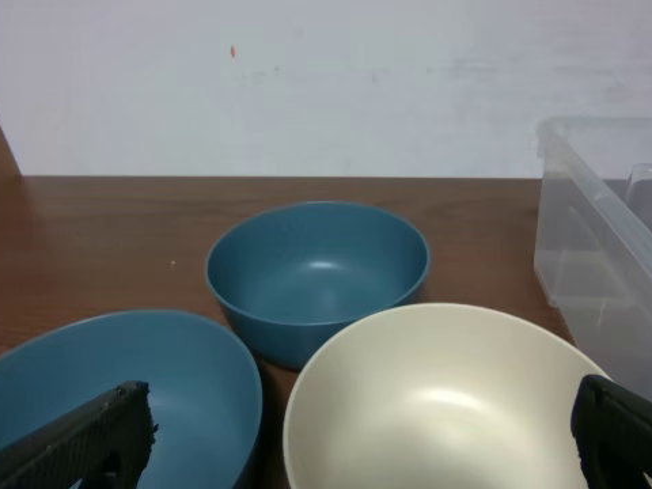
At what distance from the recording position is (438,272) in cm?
41.3

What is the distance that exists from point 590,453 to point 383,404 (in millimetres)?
198

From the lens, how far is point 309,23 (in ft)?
1.710

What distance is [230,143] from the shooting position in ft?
2.009

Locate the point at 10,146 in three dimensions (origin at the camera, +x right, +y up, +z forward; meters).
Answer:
(-0.450, 0.141, 0.654)

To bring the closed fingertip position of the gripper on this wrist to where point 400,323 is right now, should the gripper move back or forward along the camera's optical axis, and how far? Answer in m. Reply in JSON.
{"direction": "forward", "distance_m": 0.178}

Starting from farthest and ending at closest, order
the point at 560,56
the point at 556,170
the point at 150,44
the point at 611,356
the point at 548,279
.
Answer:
the point at 150,44 → the point at 560,56 → the point at 548,279 → the point at 556,170 → the point at 611,356

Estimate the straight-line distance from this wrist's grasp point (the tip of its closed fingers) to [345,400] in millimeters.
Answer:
172

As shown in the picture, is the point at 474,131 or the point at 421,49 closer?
the point at 421,49

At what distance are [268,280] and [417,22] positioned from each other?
347 millimetres

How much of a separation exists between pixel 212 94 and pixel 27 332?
0.349 meters

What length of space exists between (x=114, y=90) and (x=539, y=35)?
1.757ft

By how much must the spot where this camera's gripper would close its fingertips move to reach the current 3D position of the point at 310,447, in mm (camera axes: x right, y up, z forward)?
(-13, -69, 127)

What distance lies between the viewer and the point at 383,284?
387mm

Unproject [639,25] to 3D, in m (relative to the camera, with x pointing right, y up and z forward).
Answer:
(0.357, 0.250, 0.476)

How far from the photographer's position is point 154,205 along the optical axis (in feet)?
1.884

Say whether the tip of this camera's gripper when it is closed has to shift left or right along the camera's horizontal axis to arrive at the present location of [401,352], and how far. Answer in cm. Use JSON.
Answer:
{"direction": "right", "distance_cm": 4.3}

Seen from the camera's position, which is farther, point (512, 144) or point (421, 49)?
point (512, 144)

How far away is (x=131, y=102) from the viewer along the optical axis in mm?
598

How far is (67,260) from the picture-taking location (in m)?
0.472

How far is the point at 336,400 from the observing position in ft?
0.825

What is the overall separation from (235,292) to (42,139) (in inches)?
18.37

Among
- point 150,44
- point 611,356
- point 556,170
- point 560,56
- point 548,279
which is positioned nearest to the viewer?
point 611,356

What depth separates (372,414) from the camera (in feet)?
0.883

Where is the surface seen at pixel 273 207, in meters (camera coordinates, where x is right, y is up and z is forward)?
(-0.064, 0.046, 0.552)

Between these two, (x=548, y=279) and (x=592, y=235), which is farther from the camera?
(x=548, y=279)

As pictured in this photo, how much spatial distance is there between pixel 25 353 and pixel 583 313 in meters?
0.358
